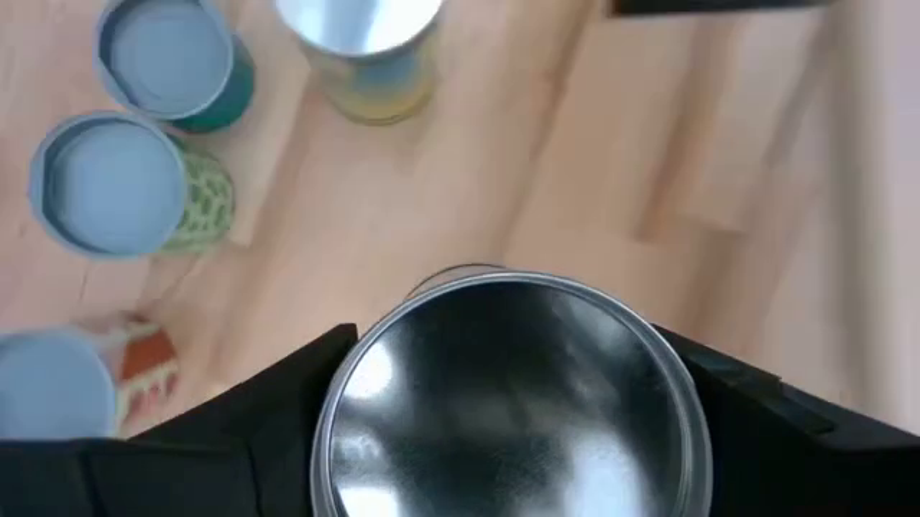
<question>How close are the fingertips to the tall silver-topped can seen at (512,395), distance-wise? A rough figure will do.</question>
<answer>20 mm.</answer>
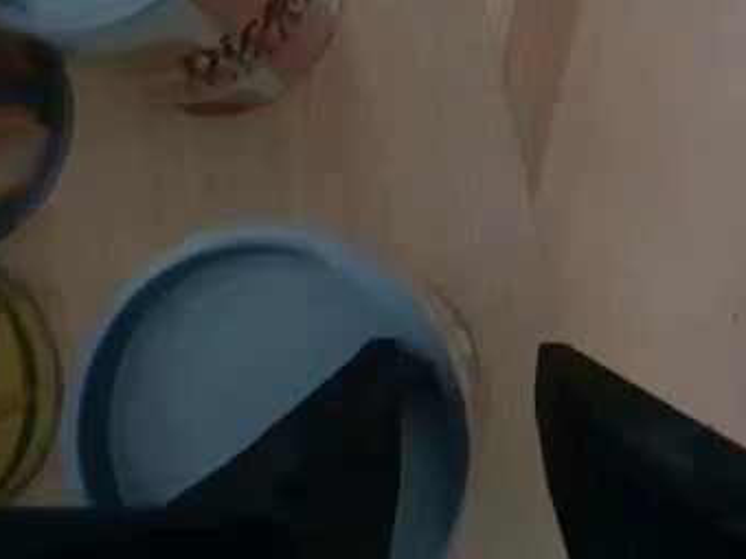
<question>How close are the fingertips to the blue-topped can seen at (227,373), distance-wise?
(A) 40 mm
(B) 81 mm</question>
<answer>(A)</answer>
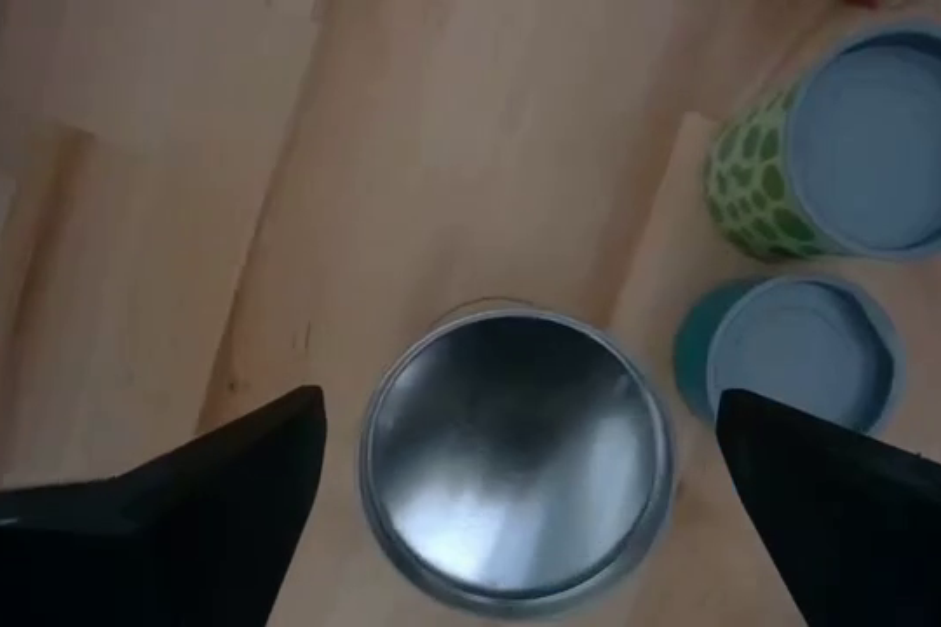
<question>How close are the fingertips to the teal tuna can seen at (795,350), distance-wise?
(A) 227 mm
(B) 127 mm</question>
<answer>(B)</answer>
